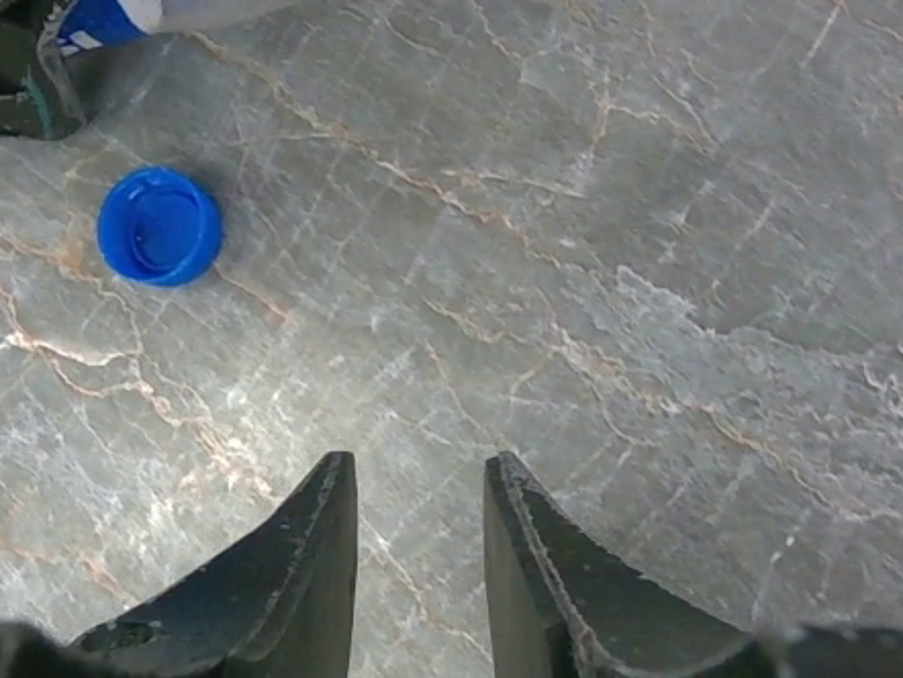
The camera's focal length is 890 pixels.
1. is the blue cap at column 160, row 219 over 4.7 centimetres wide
Nope.
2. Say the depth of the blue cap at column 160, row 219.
23.7 centimetres.
